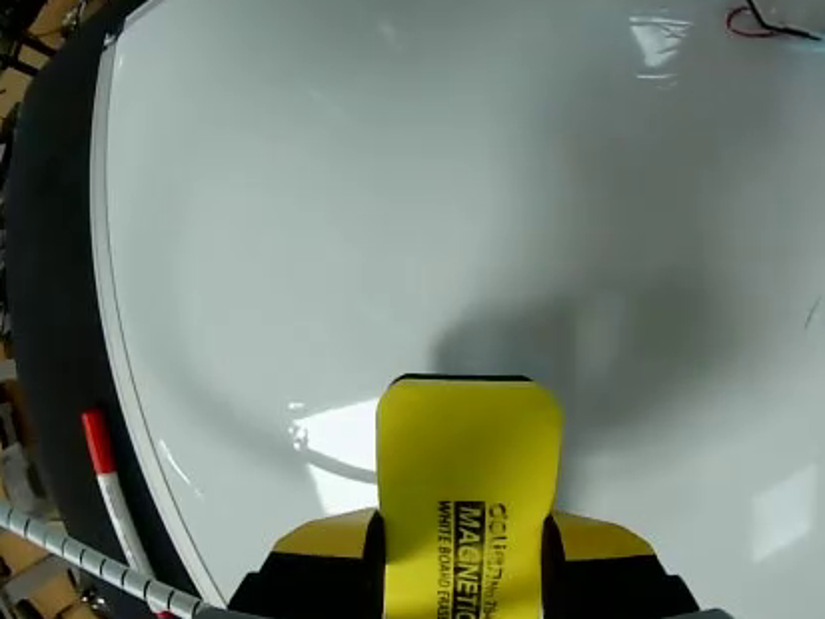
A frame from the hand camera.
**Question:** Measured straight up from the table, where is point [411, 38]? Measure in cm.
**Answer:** It's 0.0 cm up.

